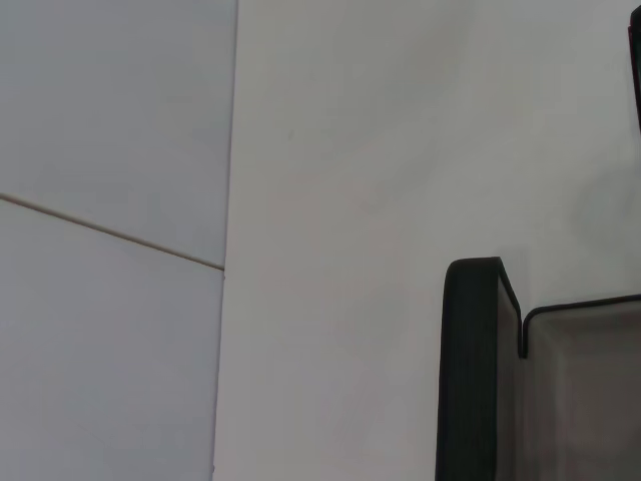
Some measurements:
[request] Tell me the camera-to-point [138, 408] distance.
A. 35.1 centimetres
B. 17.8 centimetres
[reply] A
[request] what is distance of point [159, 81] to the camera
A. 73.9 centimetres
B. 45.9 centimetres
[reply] B
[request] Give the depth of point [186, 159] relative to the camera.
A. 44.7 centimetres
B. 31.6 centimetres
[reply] A
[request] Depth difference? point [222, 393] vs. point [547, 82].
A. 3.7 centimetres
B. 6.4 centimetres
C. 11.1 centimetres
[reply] C
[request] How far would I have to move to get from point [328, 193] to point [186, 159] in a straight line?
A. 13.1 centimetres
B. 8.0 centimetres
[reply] A
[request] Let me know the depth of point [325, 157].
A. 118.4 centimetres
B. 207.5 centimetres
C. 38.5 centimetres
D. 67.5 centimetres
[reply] C
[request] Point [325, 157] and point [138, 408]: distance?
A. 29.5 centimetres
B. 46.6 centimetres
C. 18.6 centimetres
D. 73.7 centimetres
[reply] C
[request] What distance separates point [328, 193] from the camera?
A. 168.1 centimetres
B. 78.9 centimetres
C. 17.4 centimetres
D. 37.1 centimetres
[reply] D
